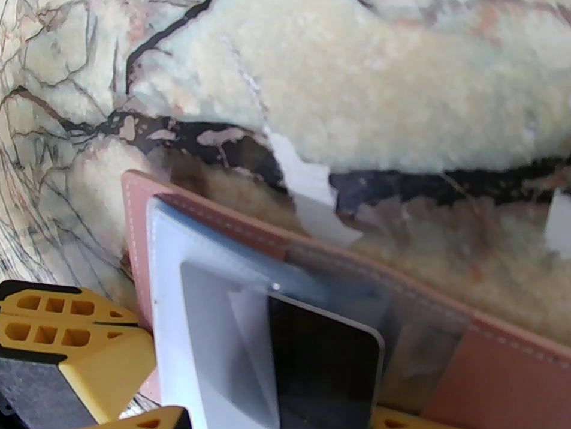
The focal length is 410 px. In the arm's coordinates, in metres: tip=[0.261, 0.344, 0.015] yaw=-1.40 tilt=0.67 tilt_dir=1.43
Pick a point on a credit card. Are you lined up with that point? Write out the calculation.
Credit card: at (324, 362)
Spot straight below the gripper: (284, 394)
Error right in the picture ≈ 0.011 m
Error up in the picture ≈ 0.017 m
Picture right, in the arm's axes = (cos(yaw), sin(yaw)) = (cos(-1.40), sin(-1.40)) = (0.170, -0.985)
Picture up, in the arm's axes = (-sin(yaw), cos(yaw)) = (0.985, 0.170)
Move = error right × picture right + error up × picture up = 0.011 × (0.170, -0.985) + 0.017 × (0.985, 0.170) = (0.019, -0.008) m
New position = tip + move = (0.261, 0.344) + (0.019, -0.008) = (0.280, 0.336) m
Length of the move = √(0.019² + (-0.008)²) = 0.021 m
Lined up (within 0.02 m)? 0.021 ≥ 0.02, so no
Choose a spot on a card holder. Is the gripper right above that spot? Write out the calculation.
Card holder: at (528, 394)
Spot straight below the gripper: (284, 394)
Error right in the picture ≈ 0.055 m
Error up in the picture ≈ 0.017 m
Picture right, in the arm's axes = (cos(yaw), sin(yaw)) = (cos(-1.40), sin(-1.40)) = (0.170, -0.985)
Picture up, in the arm's axes = (-sin(yaw), cos(yaw)) = (0.985, 0.170)
Move = error right × picture right + error up × picture up = 0.055 × (0.170, -0.985) + 0.017 × (0.985, 0.170) = (0.026, -0.051) m
New position = tip + move = (0.261, 0.344) + (0.026, -0.051) = (0.287, 0.293) m
Length of the move = √(0.026² + (-0.051)²) = 0.057 m
Lined up (within 0.02 m)? 0.057 ≥ 0.02, so no
